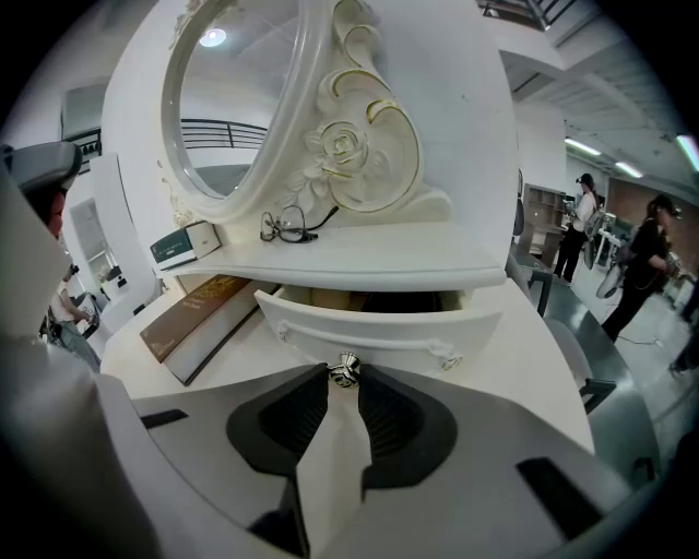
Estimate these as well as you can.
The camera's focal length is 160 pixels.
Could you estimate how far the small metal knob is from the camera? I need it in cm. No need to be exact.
10 centimeters.
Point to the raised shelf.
x=360, y=265
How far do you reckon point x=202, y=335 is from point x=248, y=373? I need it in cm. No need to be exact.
8 centimeters.
